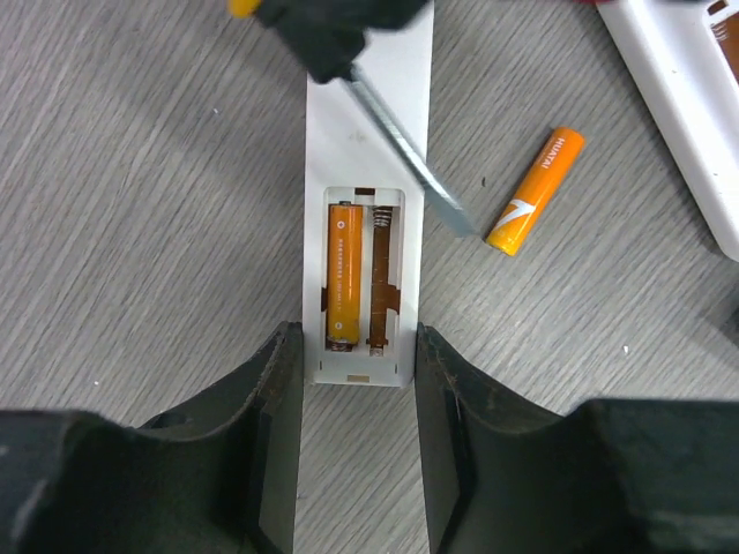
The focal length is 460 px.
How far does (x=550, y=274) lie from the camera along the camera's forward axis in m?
0.154

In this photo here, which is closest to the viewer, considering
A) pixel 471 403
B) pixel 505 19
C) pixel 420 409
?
pixel 471 403

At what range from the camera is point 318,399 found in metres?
0.163

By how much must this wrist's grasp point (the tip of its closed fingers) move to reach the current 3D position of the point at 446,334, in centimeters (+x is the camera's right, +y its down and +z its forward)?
(3.0, 0.1, 0.9)

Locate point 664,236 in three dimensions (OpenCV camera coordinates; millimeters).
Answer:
(99, -15, 152)

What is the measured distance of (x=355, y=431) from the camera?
164 mm

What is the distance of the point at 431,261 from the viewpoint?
154 millimetres

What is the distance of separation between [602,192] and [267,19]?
12.2 cm

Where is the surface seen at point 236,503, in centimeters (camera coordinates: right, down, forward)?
(-2.0, 3.3, 6.6)

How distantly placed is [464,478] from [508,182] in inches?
4.23

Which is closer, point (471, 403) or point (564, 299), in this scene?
point (471, 403)

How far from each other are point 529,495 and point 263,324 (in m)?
0.122

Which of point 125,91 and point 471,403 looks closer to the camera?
point 471,403

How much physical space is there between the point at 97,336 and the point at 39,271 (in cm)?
3.0

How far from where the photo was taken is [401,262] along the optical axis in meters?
0.131

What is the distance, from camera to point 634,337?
0.514 ft

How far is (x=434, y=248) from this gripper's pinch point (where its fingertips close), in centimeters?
3.8

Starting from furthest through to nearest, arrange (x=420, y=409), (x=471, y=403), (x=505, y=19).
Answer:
(x=505, y=19) → (x=420, y=409) → (x=471, y=403)

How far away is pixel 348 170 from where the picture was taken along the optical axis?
0.414ft

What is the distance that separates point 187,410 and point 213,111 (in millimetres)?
107

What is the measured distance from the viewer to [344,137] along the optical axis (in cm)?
12.4

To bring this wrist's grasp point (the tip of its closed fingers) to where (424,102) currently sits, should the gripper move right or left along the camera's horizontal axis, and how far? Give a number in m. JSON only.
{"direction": "right", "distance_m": 0.018}

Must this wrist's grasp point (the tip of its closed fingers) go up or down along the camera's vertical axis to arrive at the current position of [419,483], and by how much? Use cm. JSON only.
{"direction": "down", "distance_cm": 5.7}

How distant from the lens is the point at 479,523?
0.220ft

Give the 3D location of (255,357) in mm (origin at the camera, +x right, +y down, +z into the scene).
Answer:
(-28, 19, 112)

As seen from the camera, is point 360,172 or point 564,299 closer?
point 360,172

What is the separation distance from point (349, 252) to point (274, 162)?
4.4 centimetres
